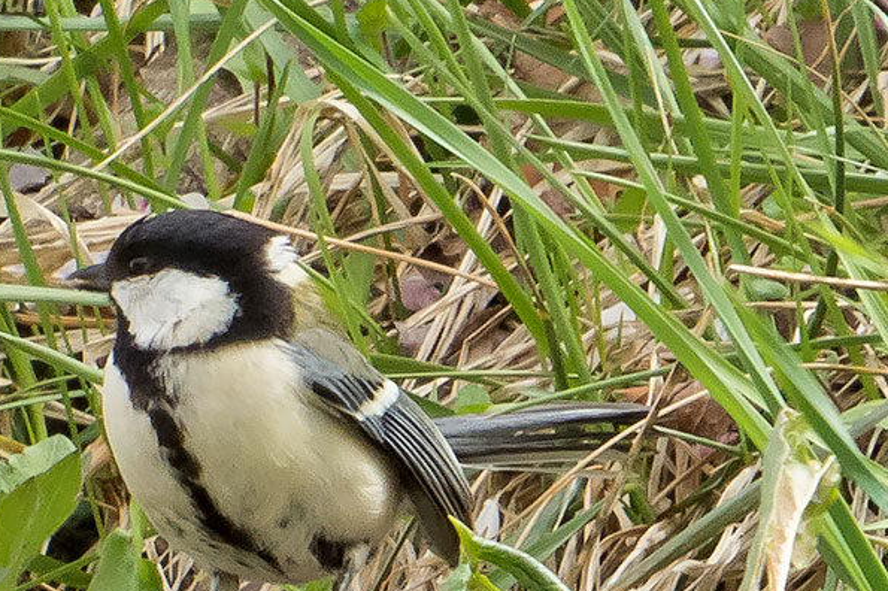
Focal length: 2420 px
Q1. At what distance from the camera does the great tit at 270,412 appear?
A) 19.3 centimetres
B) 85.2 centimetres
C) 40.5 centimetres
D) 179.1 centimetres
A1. C)

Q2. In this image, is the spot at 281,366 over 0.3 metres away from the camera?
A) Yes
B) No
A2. A)

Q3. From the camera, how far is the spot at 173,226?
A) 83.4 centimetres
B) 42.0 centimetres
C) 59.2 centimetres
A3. B)

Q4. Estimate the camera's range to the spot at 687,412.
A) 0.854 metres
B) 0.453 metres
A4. B)

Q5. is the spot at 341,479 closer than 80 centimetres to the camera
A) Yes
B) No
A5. A)

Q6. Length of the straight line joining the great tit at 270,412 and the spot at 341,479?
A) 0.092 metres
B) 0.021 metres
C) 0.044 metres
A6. B)

